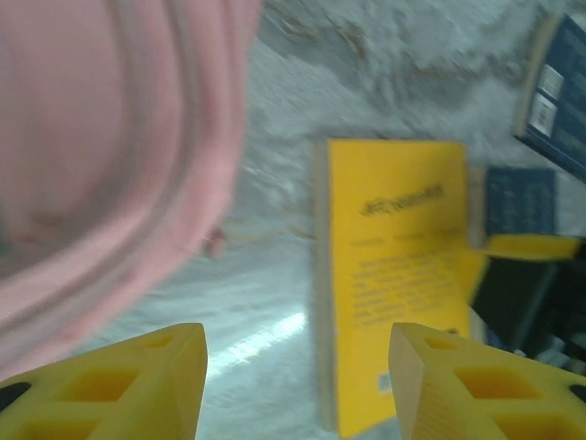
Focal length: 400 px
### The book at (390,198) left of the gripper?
no

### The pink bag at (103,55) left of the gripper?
yes

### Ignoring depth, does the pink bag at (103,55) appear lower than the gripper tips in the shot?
No.

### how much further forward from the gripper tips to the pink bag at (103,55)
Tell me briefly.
167 millimeters.

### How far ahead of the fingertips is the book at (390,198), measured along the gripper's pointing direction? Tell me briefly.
Roughly 201 millimeters.

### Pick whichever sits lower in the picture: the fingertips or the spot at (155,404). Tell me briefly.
The spot at (155,404) is lower in the picture.

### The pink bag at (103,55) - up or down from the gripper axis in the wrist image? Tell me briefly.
That's a move up.

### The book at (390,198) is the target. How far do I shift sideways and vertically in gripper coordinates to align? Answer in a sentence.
It's 70 millimeters to the right and 60 millimeters down in the gripper's frame.

